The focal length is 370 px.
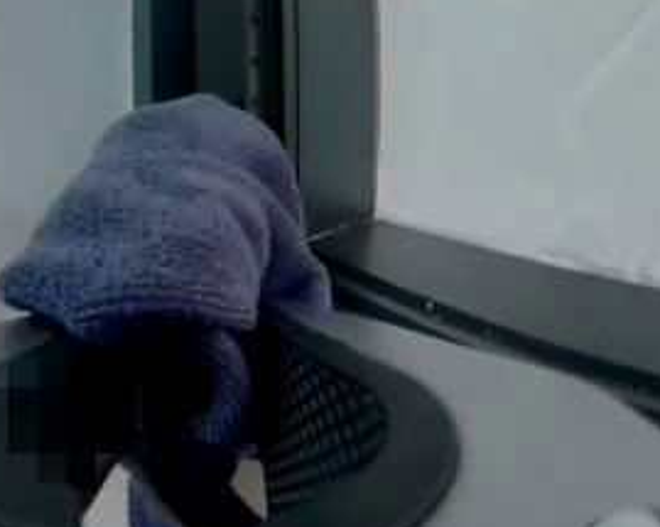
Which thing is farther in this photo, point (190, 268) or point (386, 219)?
point (386, 219)

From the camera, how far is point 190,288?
8.0 cm

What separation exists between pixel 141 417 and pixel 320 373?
2.11 inches

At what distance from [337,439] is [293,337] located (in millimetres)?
25

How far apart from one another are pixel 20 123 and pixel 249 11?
140 millimetres

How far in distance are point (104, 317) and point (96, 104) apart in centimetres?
15.6

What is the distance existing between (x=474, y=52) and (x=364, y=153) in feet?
0.211

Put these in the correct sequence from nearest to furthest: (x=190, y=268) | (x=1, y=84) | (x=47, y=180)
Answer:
(x=190, y=268), (x=1, y=84), (x=47, y=180)

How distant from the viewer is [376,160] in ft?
0.585

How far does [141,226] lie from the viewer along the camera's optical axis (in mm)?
77

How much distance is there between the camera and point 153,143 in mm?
89

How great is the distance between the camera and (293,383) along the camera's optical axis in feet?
0.326

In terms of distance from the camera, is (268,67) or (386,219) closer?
(268,67)

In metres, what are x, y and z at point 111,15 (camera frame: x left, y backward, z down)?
(0.115, -0.145, -0.131)

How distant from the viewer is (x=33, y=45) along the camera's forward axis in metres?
0.126

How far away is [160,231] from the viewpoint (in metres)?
0.078

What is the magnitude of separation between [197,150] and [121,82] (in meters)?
0.125

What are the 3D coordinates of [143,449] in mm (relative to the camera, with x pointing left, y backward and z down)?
(51, -106, 60)

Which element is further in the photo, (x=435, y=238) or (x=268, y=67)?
(x=435, y=238)

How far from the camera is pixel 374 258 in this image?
15.5 cm

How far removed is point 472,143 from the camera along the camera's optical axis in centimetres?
14.8

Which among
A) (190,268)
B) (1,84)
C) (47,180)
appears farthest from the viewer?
(47,180)

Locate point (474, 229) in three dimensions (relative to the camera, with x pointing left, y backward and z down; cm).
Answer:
(-5.9, -15.9, -1.2)
